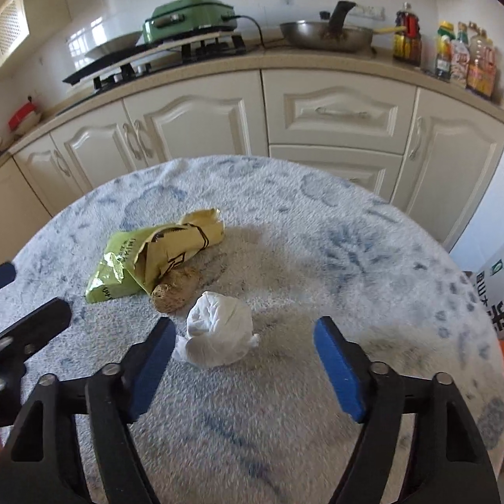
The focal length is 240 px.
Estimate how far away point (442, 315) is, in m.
0.115
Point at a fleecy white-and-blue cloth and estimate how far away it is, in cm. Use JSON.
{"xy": [288, 243], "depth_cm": 16.9}
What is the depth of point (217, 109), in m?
0.532
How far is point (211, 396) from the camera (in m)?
0.114
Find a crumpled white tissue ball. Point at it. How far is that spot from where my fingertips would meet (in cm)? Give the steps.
Where the fingertips would meet: pixel (244, 323), depth ≈ 12.9 cm
Crumpled white tissue ball: pixel (219, 334), depth ≈ 10.9 cm
Forward = object depth - fingertip depth = 10.9 - 12.9 = -2.0 cm
Right of the fingertips ≈ -1.2 cm
Down from the fingertips ≈ 0.0 cm
Total distance = √(forward² + right² + down²) = √((-2.0)² + (-1.2)² + 0.0²) = 2.3 cm
